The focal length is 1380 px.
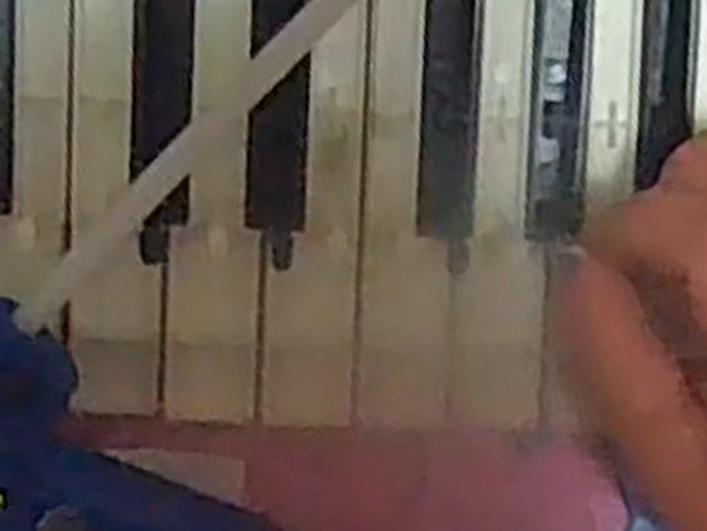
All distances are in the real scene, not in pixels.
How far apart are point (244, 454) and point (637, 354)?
103mm

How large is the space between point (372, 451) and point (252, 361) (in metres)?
0.04

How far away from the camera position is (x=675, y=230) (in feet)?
0.94

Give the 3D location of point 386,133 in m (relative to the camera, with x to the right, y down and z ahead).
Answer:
(0.008, -0.032, 0.335)

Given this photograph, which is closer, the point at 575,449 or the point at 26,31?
the point at 26,31

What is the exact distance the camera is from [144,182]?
331 millimetres

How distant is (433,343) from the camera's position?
0.34 meters

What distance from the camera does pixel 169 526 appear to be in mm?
333

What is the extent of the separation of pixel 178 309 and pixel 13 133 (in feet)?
0.19

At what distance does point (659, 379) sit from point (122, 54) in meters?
0.15

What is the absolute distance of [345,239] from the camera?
1.109ft

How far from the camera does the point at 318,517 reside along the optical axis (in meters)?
0.36

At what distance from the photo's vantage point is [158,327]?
1.103ft

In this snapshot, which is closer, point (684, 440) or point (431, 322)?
point (684, 440)

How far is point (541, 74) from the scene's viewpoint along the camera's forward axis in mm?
340

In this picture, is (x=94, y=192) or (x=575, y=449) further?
(x=575, y=449)

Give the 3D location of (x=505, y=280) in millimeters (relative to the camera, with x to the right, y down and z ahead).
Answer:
(38, 4, 343)

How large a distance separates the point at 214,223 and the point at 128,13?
0.05 m

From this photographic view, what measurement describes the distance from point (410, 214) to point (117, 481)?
0.10 meters

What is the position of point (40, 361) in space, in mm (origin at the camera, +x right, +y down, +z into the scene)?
(-72, 22, 317)

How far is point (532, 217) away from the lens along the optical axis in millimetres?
343
